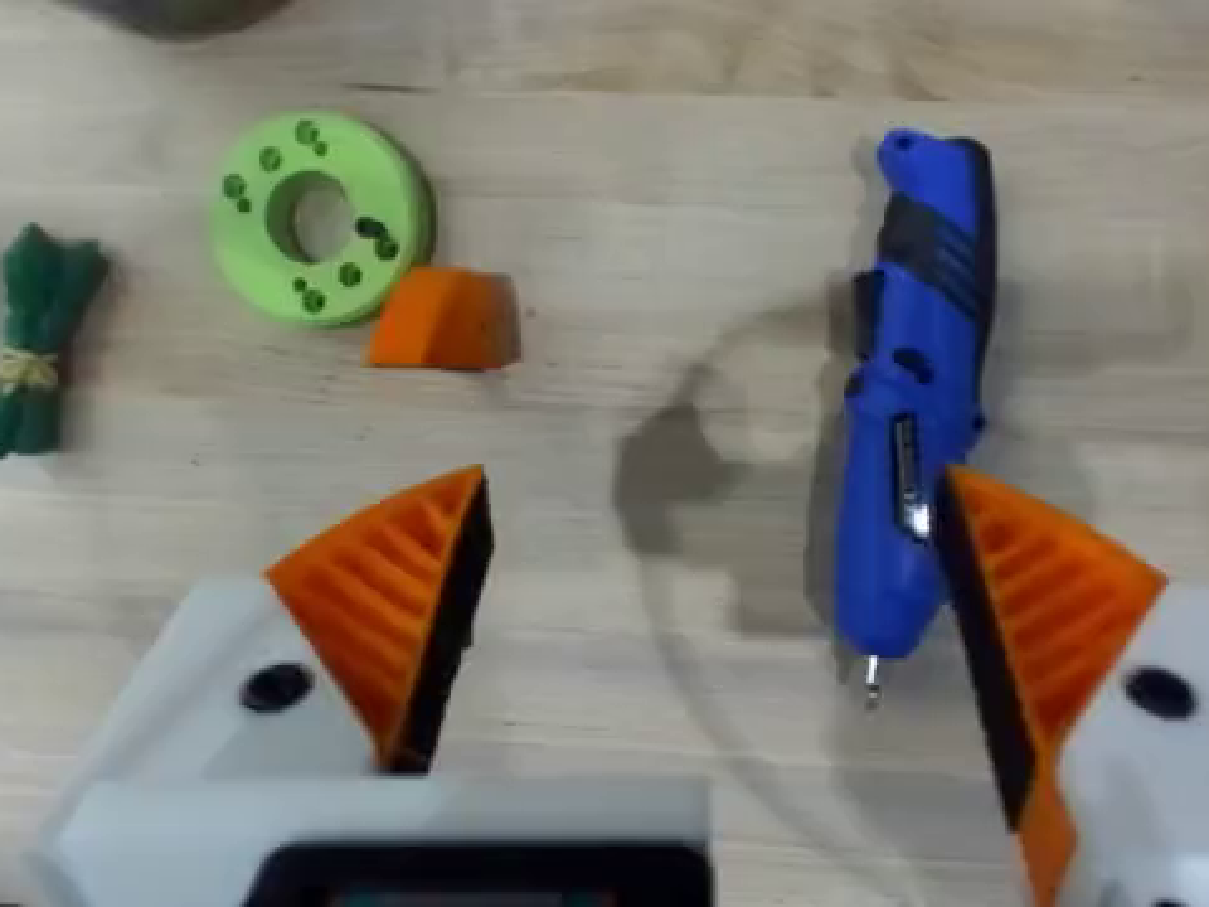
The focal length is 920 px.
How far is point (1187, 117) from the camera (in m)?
0.372
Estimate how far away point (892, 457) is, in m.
0.347
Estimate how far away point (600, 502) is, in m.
0.399
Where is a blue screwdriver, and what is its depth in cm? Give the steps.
Pixel: (910, 406)
Edges: (892, 657), (938, 140)
Span in the image = √((938 − 892)² + (657 − 140)²) = 519 px
Real span ≈ 19.7 cm
Distance = focal length × real span / span in the image = 920 × 19.7 / 519 = 34.9 cm
